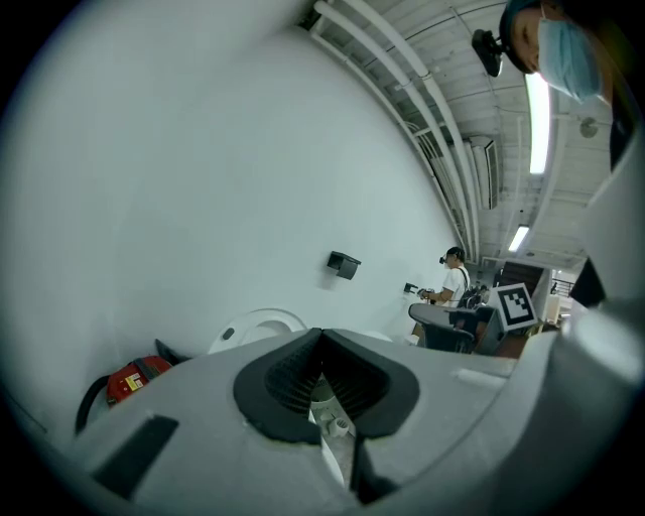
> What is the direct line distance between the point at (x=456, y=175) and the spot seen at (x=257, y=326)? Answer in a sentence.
A straight line from the point at (x=456, y=175) to the spot seen at (x=257, y=326) would be 240.1 cm long.
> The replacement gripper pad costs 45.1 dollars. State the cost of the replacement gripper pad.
45.1 dollars
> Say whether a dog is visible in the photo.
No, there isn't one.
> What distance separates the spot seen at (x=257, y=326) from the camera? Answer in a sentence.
From the viewpoint of this photo, the spot seen at (x=257, y=326) is 42.5 cm away.
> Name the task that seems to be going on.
Possibly recording gripper demonstrations
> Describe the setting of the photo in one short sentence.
It is an indoor space with white walls, exposed ceiling pipes and bright strip lights.
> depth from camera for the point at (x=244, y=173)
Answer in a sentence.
The range from the camera to the point at (x=244, y=173) is 60.8 cm.
